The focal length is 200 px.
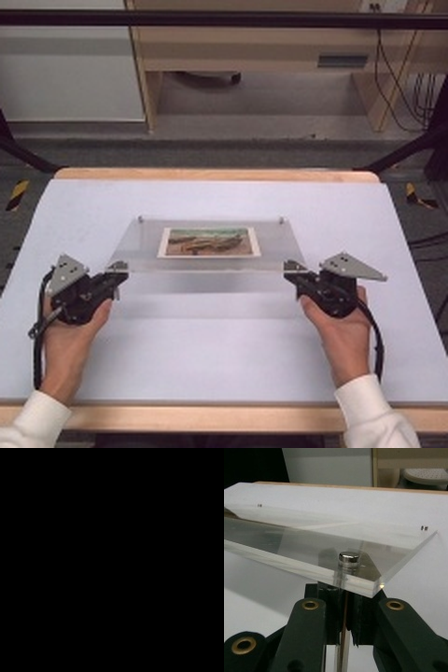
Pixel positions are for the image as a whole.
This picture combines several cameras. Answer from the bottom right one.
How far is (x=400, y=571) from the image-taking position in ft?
0.73

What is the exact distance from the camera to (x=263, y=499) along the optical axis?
1.454ft

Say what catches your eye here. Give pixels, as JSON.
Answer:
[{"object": "panel", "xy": [266, 541]}]

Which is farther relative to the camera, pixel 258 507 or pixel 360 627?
pixel 258 507

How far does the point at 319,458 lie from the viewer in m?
1.46

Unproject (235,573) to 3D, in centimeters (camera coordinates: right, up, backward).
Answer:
(-13.0, -1.8, -25.4)

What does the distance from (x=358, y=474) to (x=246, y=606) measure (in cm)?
138.7

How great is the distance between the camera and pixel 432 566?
0.22m

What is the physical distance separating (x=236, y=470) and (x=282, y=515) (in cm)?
102.9

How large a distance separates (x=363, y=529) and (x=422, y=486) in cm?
162.1

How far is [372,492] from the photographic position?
15.32 inches

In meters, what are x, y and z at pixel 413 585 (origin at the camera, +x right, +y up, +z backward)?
(0.076, -0.025, -0.204)

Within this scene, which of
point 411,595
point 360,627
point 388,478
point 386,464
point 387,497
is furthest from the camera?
point 388,478

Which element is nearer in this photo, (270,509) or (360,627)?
(360,627)

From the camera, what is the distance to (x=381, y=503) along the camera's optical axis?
0.35 meters

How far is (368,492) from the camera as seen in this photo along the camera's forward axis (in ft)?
1.28

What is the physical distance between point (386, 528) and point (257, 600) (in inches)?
7.53

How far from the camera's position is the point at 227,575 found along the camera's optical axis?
253 millimetres
